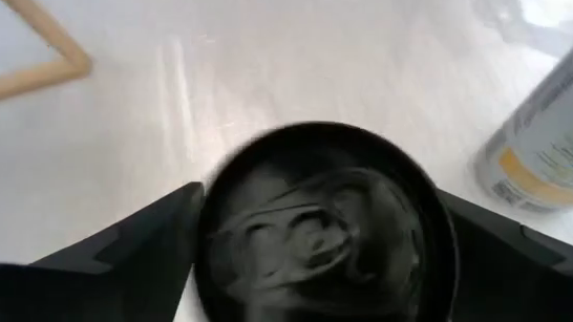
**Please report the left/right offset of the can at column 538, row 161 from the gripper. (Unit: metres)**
Right by 0.119 metres

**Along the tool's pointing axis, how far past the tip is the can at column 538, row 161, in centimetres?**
Approx. 5.2 centimetres

